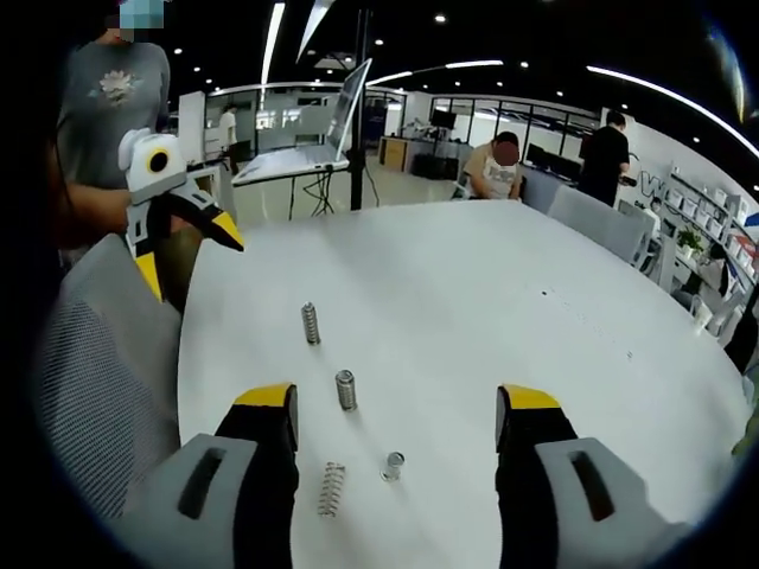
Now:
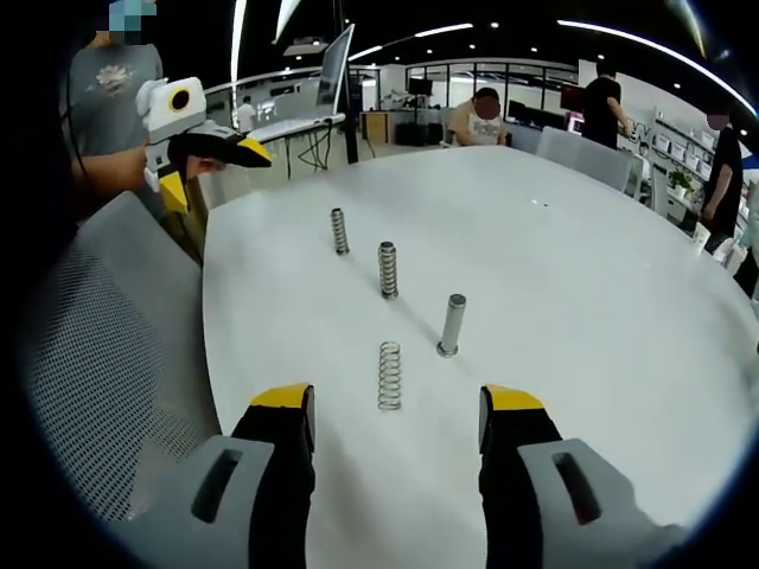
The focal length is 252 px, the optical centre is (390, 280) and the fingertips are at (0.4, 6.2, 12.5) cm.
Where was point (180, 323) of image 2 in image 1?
[158, 375]
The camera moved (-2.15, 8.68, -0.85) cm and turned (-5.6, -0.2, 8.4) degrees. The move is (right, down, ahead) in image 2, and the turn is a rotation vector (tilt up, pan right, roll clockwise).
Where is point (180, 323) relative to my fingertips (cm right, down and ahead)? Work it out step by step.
In image 1: (158, 375)
Lens distortion: too large to triangulate
Depth: about 20.5 cm
Right of the camera: about -23.3 cm
Down from the camera: about 4.8 cm
Offset = (right, down, depth) - fingertips = (-23.3, 4.8, 20.5) - (0.4, 6.2, 12.5) = (-23.7, -1.4, 8.0) cm
Is that point where the fingertips would close? no
